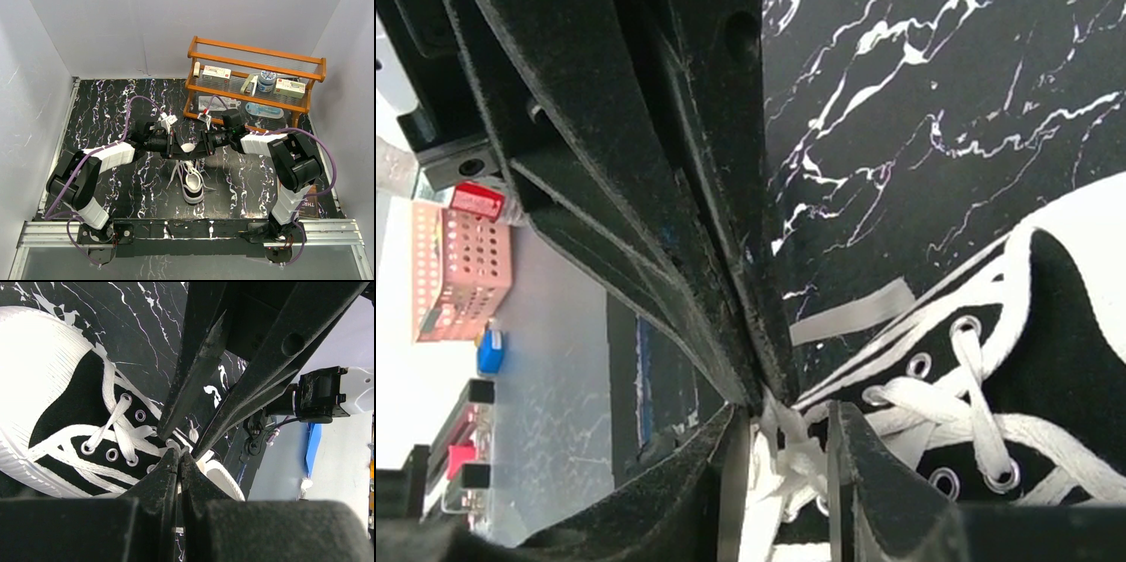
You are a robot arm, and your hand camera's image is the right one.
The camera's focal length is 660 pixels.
<question>What is the distance that the fingertips are from the sneaker at (1114, 347) (cm)?</question>
<answer>7.5 centimeters</answer>
